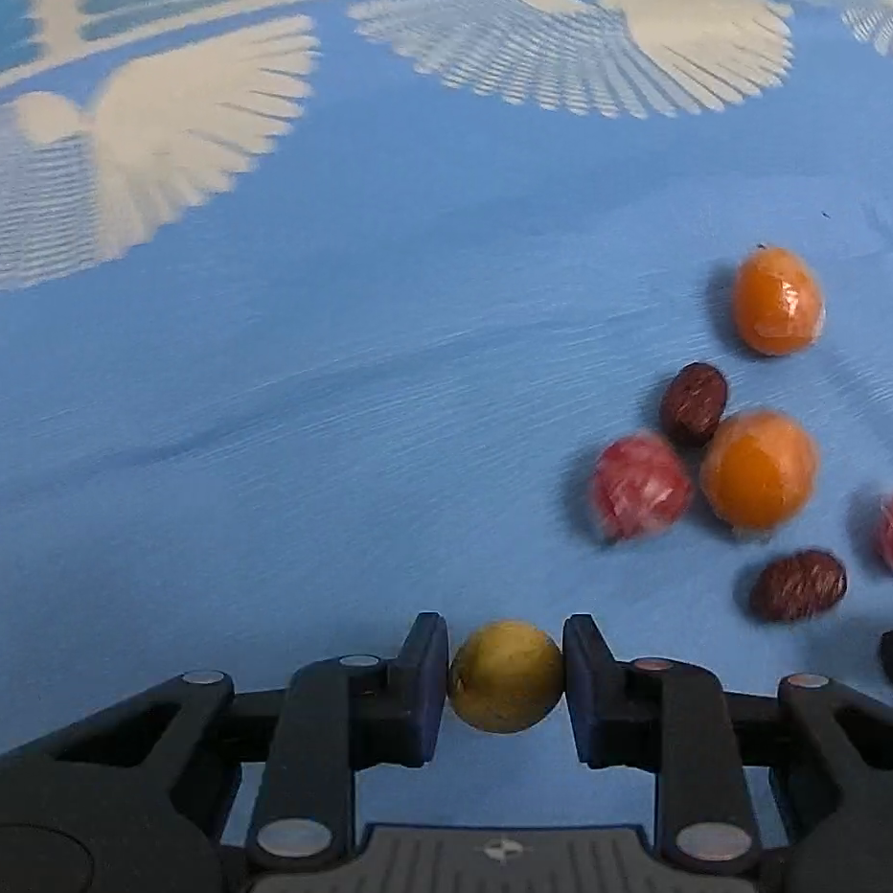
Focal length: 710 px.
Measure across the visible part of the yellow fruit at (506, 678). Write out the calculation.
Actual span ≈ 2.3 cm
Endpoints: (506, 620), (506, 734)
Span in the image = 734 − 620 = 114 px
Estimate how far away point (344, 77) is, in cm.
32.4
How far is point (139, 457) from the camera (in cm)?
23.0
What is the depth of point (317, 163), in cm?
29.7
